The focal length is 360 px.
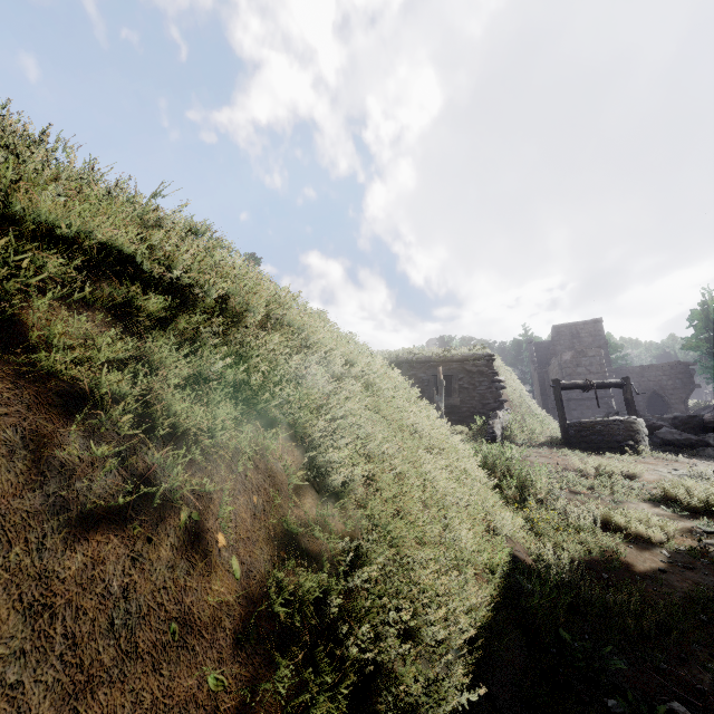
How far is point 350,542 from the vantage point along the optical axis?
1.95 meters

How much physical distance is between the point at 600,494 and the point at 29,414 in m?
7.10

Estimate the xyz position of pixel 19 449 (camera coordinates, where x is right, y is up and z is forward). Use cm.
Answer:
(-110, -30, 117)

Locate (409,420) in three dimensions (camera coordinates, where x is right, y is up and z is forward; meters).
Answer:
(0.55, -0.66, 3.72)

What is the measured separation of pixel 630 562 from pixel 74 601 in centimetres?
492

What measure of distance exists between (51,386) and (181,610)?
955 millimetres

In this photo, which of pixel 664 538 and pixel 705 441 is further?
pixel 705 441

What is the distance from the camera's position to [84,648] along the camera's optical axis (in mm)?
1058

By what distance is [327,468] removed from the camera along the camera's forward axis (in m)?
2.14

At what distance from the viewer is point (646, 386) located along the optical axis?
31109mm

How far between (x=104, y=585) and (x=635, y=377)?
3965 cm

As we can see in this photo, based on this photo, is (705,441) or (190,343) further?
(705,441)

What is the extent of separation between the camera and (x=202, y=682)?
1.22 metres

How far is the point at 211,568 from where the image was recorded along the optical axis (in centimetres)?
142

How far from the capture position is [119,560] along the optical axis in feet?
4.00

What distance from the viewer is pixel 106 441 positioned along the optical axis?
1.37 m

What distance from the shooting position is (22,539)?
3.52 ft

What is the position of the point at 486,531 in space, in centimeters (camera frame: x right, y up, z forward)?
(133, -179, 367)

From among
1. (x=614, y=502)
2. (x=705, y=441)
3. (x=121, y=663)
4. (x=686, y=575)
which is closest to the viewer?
(x=121, y=663)

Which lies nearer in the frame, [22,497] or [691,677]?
[22,497]

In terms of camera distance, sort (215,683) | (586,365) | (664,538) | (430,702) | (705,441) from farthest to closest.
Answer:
(586,365) > (705,441) > (664,538) > (430,702) > (215,683)

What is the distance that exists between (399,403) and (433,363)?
10.8 m

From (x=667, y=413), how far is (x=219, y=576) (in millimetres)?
42607
